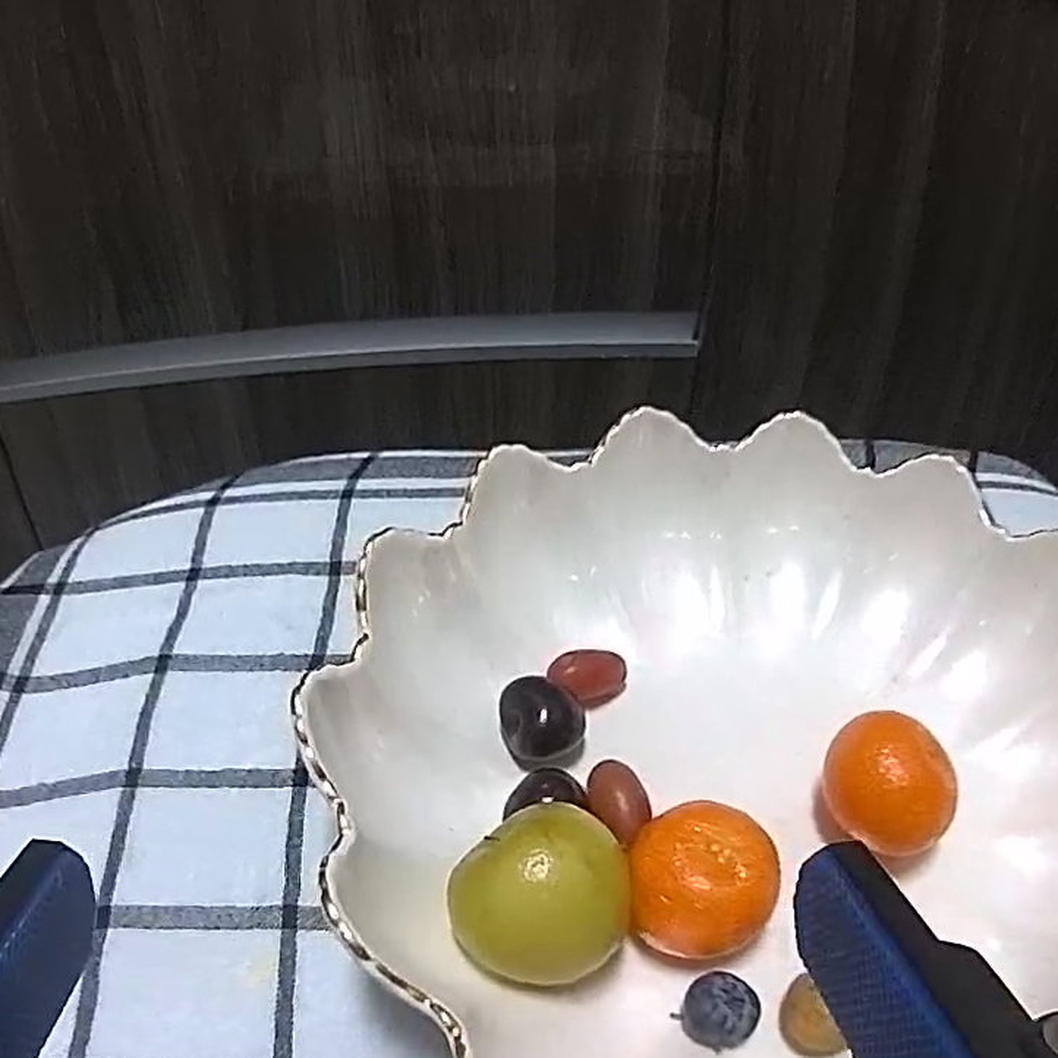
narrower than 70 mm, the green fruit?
Yes.
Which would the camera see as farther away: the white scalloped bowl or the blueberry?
The white scalloped bowl.
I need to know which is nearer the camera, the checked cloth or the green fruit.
The green fruit.
